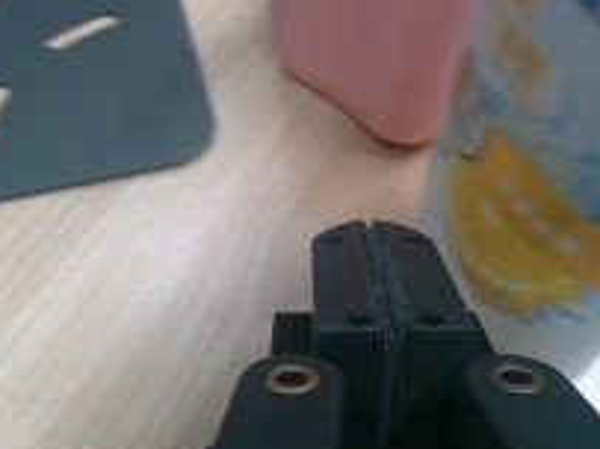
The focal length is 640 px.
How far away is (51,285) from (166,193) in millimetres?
40

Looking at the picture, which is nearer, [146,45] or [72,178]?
[72,178]

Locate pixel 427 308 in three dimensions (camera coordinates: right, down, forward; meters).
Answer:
(0.017, 0.011, 0.085)

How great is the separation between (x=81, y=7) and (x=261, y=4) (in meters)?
0.063

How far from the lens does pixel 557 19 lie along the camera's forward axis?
0.086 metres

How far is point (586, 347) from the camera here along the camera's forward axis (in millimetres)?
126

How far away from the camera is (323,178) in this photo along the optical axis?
7.43 inches

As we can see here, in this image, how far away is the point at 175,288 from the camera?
16.6cm

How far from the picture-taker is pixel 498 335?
0.415 ft

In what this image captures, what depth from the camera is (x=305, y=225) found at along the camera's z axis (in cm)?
17.9

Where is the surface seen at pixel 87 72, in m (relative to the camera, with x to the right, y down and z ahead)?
(-0.069, -0.049, 0.210)

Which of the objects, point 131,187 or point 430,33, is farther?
point 131,187

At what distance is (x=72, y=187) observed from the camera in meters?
0.184

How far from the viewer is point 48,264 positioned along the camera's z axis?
0.169 metres

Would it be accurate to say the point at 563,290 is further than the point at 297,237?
No

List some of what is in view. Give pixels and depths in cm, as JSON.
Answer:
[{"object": "pink bottle", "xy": [367, 4], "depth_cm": 16.1}]

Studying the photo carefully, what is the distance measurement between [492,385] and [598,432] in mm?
12

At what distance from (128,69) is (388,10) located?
94mm
